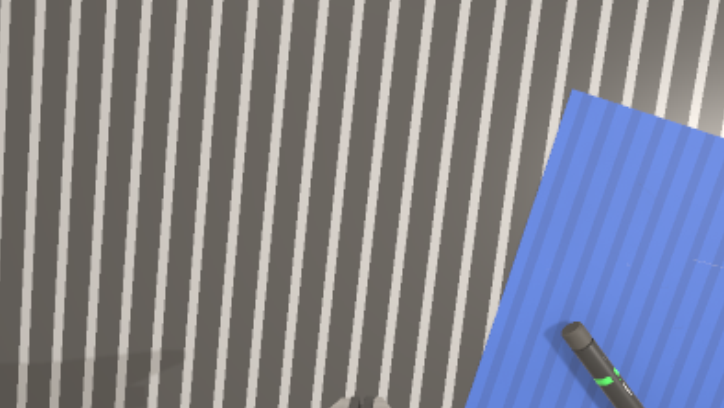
The marker is located 15 centimeters from the end effector's fingertips.
The spot at pixel <124, 375> is located 16 centimeters from the end effector's fingertips.
The spot at pixel <471, 243> is located 11 centimeters from the end effector's fingertips.
